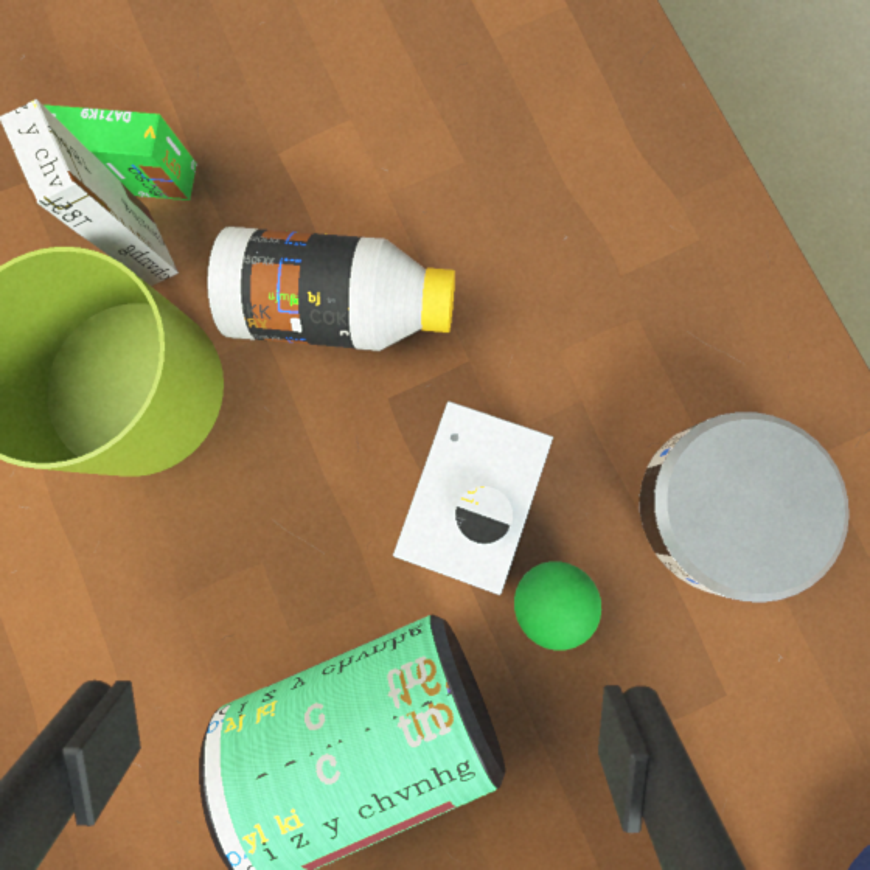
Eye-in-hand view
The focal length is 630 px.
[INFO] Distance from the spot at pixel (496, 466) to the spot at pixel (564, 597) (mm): 65 mm
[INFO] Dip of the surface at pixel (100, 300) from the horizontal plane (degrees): 88 deg
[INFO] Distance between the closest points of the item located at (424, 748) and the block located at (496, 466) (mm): 20 mm
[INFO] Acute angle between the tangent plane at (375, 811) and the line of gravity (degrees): 62 deg
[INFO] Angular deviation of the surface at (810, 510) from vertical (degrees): 90 deg
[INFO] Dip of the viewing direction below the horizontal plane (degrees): 82 deg
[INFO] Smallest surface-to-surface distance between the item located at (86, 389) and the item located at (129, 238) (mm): 8 mm
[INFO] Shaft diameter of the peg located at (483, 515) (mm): 24 mm
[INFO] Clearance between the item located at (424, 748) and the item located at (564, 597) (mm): 30 mm
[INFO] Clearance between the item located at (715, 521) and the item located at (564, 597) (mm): 35 mm
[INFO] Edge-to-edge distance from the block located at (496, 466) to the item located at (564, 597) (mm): 9 mm
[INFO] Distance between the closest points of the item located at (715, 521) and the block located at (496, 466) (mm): 53 mm
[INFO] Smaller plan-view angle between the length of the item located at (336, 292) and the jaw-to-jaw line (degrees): 5 deg
